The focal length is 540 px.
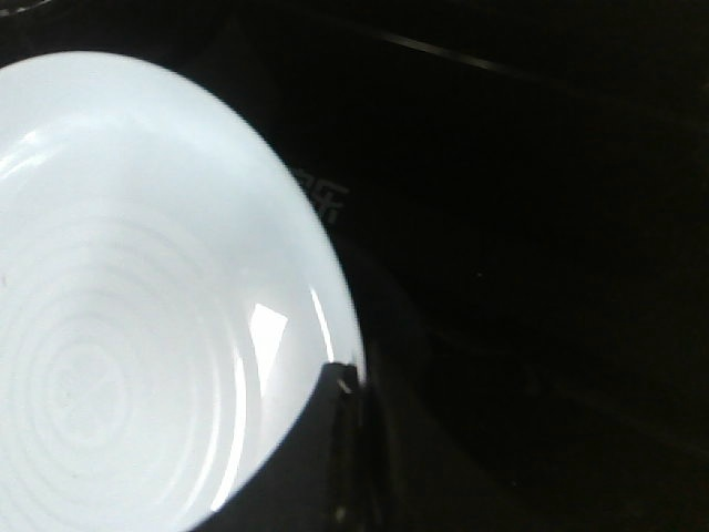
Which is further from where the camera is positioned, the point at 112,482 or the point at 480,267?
the point at 480,267

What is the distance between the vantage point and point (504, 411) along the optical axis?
179mm

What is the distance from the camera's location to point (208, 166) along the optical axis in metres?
0.132

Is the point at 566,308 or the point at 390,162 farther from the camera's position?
the point at 390,162

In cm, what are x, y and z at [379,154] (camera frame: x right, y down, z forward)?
(1.1, -3.7, 20.7)

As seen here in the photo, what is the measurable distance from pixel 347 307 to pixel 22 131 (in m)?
0.099

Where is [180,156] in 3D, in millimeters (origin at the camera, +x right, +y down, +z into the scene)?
(-42, -24, 135)

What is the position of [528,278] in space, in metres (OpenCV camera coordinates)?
(0.060, 0.009, 0.186)

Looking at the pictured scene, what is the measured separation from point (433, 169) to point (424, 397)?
0.268 ft

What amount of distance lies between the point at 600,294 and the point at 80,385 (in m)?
0.157

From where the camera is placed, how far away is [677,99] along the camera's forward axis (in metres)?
0.187

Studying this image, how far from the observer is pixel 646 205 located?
0.598ft

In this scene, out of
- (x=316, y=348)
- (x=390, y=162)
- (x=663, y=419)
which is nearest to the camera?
(x=316, y=348)

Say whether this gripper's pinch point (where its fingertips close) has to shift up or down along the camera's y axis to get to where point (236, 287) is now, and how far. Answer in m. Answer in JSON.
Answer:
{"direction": "up", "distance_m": 0.023}

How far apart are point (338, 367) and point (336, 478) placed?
0.037 m

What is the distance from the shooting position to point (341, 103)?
21.6cm

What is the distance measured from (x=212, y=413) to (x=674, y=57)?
0.621 ft

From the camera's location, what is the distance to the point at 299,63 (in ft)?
0.737

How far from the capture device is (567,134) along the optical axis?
0.193 m

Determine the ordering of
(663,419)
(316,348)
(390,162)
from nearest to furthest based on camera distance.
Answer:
(316,348) → (663,419) → (390,162)

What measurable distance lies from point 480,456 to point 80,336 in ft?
0.411

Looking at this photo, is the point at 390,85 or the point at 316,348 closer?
the point at 316,348

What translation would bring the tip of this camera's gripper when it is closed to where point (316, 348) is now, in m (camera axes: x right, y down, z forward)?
(-0.011, -0.010, 0.008)

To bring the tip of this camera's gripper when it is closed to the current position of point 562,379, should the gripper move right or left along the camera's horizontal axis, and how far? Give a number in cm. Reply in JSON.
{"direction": "right", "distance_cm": 6.5}

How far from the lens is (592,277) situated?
7.14 inches

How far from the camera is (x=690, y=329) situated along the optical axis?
17.1cm

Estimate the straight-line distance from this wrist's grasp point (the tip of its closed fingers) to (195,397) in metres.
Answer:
0.046
